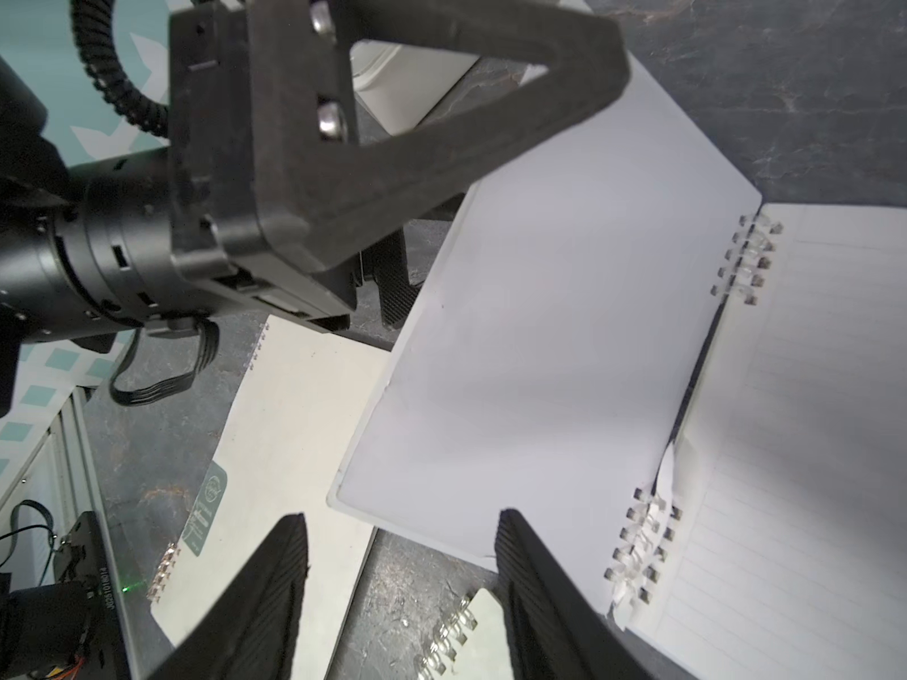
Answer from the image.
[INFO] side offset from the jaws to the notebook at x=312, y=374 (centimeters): 7.8 to the left
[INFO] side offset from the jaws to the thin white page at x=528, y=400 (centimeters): 5.2 to the right
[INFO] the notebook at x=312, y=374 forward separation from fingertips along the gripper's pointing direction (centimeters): 21.6
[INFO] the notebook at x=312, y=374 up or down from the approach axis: down
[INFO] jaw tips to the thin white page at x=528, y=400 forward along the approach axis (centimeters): 6.8
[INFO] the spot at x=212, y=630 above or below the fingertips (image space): below
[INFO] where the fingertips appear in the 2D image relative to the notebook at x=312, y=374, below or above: below
